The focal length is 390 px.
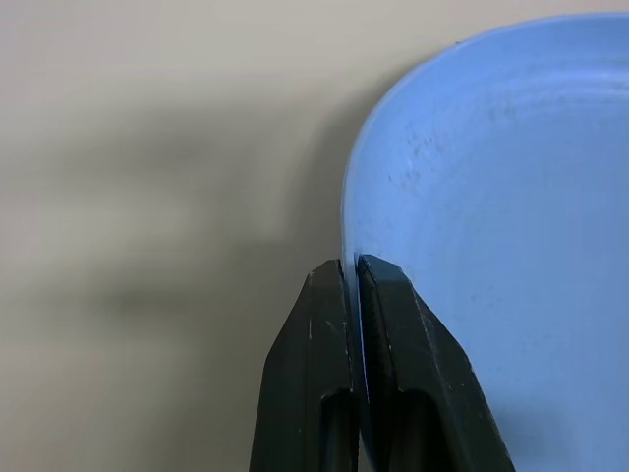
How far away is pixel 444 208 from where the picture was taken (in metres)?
0.123

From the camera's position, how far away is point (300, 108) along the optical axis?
0.142m

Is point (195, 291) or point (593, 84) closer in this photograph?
point (195, 291)

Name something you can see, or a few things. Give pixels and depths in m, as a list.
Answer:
- blue plate (510, 215): 0.122 m

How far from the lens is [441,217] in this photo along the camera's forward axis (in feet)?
0.398

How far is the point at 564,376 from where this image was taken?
9.9cm

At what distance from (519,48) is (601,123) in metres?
0.040

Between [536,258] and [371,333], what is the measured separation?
0.069m

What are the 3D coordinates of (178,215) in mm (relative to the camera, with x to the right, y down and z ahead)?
(-43, -7, 124)

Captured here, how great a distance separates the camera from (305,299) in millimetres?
77

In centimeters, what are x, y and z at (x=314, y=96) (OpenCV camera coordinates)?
(0.0, -5.2, 14.4)

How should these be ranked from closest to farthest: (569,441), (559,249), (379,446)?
(379,446), (569,441), (559,249)

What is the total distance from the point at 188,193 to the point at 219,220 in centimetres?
1.5

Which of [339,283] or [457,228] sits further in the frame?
[457,228]

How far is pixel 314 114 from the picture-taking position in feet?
0.462

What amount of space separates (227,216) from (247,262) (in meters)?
0.017

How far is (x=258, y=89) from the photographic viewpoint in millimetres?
145

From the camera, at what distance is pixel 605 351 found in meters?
0.102
